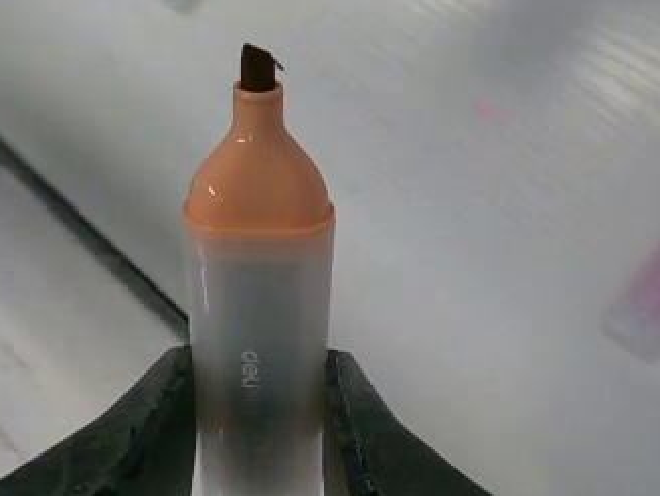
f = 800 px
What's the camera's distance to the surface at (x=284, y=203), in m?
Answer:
0.117 m
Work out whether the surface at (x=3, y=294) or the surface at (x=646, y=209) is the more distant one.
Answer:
the surface at (x=3, y=294)
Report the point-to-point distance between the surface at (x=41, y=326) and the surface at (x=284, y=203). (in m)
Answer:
0.385 m
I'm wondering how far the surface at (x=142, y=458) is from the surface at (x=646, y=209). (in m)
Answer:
0.274 m
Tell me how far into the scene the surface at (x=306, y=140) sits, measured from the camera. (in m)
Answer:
0.385 m
